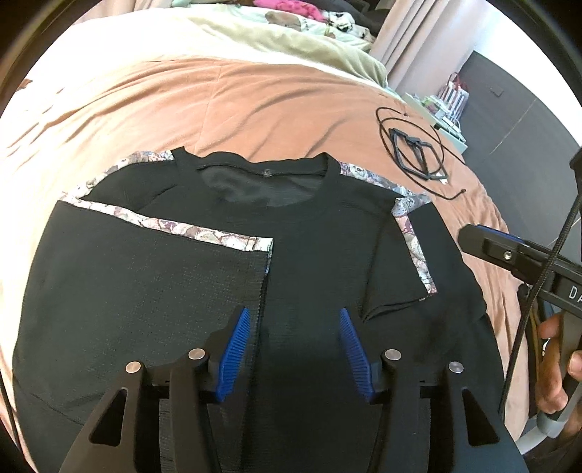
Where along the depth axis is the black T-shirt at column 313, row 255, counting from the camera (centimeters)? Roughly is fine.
About 20cm.
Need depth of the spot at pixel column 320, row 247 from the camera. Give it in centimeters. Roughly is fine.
Somewhere near 20cm.
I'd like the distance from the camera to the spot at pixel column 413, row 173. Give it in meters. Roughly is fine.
I'd say 0.36m.
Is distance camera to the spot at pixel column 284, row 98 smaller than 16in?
Yes
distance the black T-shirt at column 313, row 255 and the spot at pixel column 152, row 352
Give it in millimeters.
I get 151mm.
